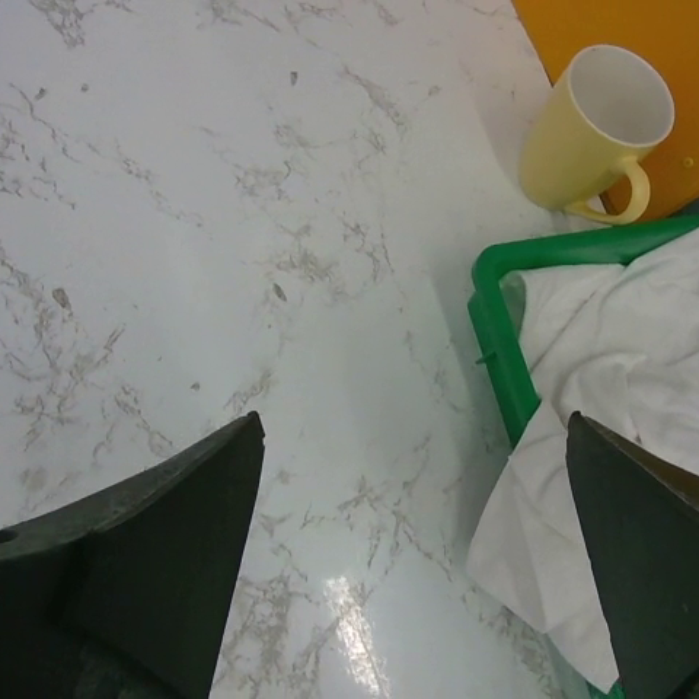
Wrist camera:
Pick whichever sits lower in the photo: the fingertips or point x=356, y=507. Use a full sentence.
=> Point x=356, y=507 is lower in the photo.
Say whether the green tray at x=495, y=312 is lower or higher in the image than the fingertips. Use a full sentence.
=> The green tray at x=495, y=312 is higher in the image.
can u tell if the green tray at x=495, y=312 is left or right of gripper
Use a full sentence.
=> With the gripper as reference, the green tray at x=495, y=312 sits to the right.
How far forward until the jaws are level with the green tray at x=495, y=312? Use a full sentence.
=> The forward offset of the green tray at x=495, y=312 from the gripper's fingertips along the approach axis is 16.2 cm.
